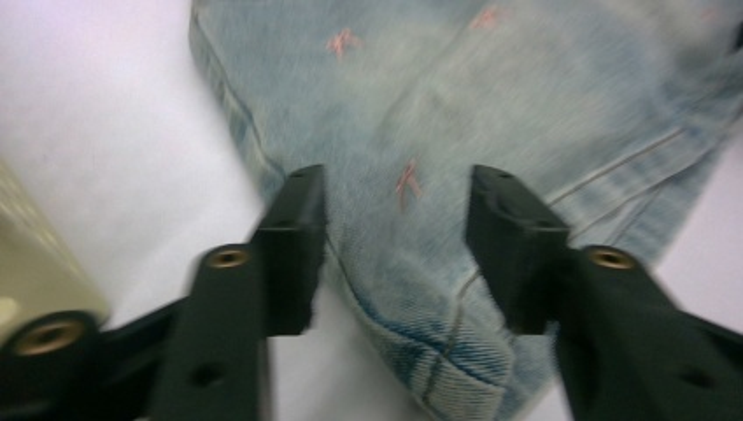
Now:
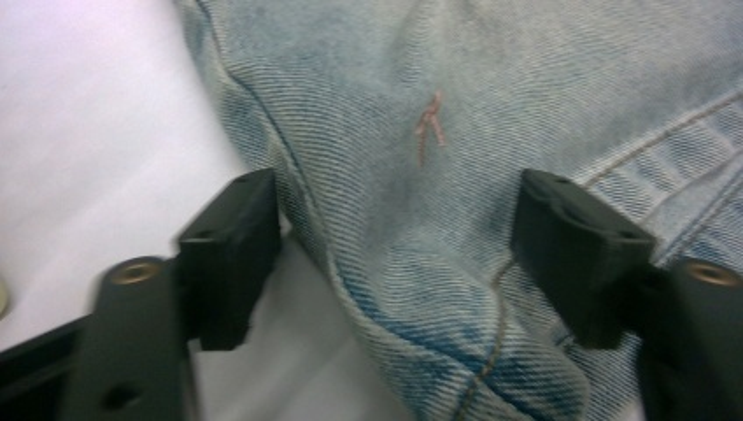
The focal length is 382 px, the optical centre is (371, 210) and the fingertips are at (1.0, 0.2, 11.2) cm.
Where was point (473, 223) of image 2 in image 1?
[446, 250]
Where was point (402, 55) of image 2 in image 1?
[388, 134]
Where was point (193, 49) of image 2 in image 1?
[236, 138]
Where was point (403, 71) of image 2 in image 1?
[389, 146]
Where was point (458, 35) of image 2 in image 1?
[430, 120]
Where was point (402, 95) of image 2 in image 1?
[386, 164]
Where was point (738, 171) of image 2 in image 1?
[628, 213]
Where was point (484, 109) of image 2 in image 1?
[451, 171]
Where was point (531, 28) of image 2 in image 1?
[482, 115]
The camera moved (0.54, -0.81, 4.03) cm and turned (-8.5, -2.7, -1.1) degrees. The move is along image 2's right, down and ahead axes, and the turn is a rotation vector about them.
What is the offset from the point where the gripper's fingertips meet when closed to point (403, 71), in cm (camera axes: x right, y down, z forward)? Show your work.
Match in image 1: (389, 146)
Lens distortion: small, but the point shifts too little to triangulate reliably
Estimated depth ≈ 11.5 cm
Right of the camera = (x - centre x) * depth / focal length = (403 - 371) * 11.5 / 382 = 1.0 cm
Down from the camera = (y - centre y) * depth / focal length = (71 - 210) * 11.5 / 382 = -4.2 cm
Offset = (right, down, depth) - fingertips = (1.0, -4.2, 11.5) - (1.0, 0.2, 11.2) = (0.0, -4.4, 0.3) cm
Between the fingers? no
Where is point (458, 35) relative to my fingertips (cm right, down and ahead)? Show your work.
Match in image 1: (430, 120)
Lens distortion: small
Without the rotation = (430, 120) rotated by (8.5, 2.7, 1.1) degrees = (454, 58)
Disparity in y = 58 - 35 = 23 px
Pixels from centre = 58 - 210 = -152 px
Depth = (focal length * move down - pixels from centre * move ahead) / disparity = (382 * (-0.81) - (-152) * 4.03) / 23 = (-309.42 - (-612.56)) / 23 = 303.14 / 23 = 13.2 cm
Right of the camera = (x - centre x) * depth / focal length = (458 - 371) * 13.2 / 382 = 3.0 cm
Down from the camera = (y - centre y) * depth / focal length = (35 - 210) * 13.2 / 382 = -6.0 cm
Offset = (right, down, depth) - fingertips = (3.0, -6.0, 13.2) - (1.0, 0.2, 11.2) = (2.0, -6.2, 2.0) cm
Between the fingers? no
